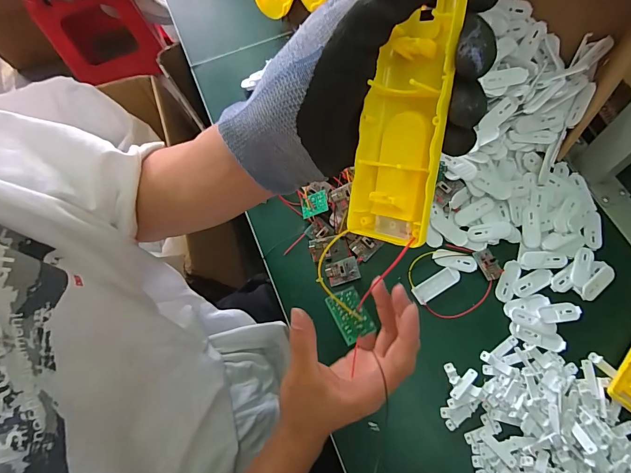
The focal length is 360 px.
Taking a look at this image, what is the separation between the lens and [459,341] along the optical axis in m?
0.37

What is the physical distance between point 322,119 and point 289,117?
15 millimetres

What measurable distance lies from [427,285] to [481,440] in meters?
0.16

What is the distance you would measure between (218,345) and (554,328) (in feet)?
1.32

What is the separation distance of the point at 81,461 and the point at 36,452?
0.119 ft

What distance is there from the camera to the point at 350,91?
0.533 ft

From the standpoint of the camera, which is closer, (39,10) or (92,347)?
(92,347)

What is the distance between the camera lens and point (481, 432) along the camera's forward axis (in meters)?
0.34

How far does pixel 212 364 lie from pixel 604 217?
1.623ft

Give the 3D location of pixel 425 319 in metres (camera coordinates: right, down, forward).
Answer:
(0.121, 0.090, 0.388)

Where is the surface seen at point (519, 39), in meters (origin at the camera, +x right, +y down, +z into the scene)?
(0.225, -0.218, 0.383)

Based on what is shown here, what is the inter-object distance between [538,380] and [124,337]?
0.40m

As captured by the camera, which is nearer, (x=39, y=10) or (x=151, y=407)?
(x=151, y=407)

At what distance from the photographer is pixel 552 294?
37.4 centimetres

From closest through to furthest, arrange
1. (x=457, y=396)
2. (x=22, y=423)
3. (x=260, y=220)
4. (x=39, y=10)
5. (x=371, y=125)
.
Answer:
1. (x=371, y=125)
2. (x=22, y=423)
3. (x=457, y=396)
4. (x=260, y=220)
5. (x=39, y=10)

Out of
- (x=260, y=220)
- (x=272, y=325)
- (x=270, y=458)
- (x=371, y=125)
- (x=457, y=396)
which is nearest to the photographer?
(x=371, y=125)

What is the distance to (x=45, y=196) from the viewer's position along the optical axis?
28.3cm

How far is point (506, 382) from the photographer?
0.35m

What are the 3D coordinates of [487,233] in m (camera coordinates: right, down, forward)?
(0.198, -0.003, 0.401)

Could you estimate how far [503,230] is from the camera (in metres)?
0.40

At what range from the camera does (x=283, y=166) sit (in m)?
0.20

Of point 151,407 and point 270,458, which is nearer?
point 270,458

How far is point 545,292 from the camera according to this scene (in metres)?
0.38
